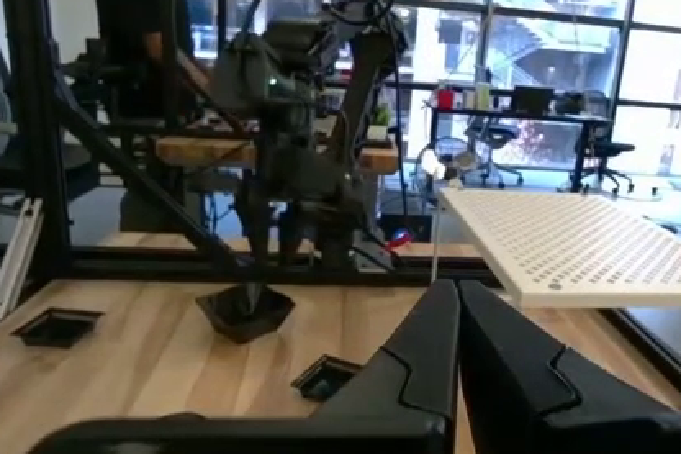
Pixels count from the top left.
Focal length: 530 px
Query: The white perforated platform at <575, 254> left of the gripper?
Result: No
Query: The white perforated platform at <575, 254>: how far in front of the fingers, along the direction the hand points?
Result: Around 346 mm forward.
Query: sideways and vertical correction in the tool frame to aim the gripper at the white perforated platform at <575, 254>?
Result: Shift 132 mm right and 147 mm down.
